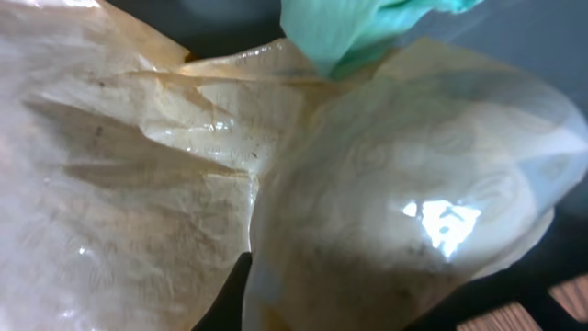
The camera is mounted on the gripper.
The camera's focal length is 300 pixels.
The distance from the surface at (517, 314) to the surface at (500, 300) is seven millimetres.
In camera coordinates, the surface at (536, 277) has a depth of one hundred thirteen millimetres.
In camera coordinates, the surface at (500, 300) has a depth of one hundred fifteen millimetres.
